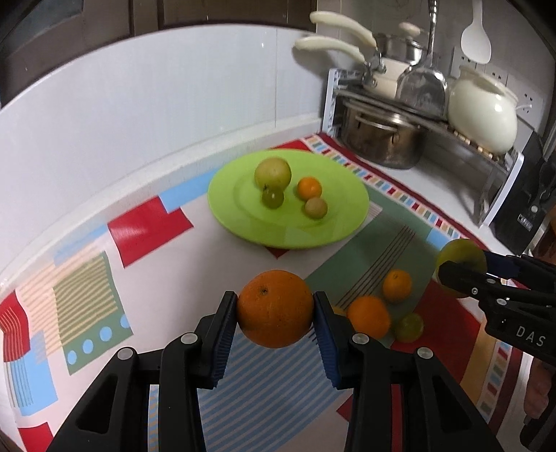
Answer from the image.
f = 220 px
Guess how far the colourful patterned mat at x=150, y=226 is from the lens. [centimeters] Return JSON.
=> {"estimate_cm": 26.1}
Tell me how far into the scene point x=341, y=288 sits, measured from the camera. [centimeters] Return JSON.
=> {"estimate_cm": 21.2}
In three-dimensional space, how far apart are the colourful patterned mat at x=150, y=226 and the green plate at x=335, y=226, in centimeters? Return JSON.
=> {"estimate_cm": 23.6}
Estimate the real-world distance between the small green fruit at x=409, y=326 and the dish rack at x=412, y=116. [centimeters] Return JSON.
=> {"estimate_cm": 33.4}
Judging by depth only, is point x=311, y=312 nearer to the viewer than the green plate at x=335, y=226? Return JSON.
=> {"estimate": true}
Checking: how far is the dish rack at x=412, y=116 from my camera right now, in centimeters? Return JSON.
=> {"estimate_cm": 29.9}
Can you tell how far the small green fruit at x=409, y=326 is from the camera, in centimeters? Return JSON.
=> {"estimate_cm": 15.7}
